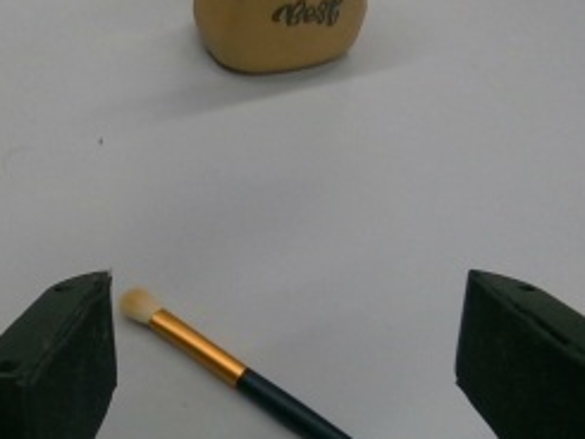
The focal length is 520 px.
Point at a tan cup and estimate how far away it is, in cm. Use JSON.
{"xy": [271, 29], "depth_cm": 23.4}
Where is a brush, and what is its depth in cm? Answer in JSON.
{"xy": [139, 306], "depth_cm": 17.7}
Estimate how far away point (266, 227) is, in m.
0.203
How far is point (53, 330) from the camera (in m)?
0.078
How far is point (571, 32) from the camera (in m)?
0.290
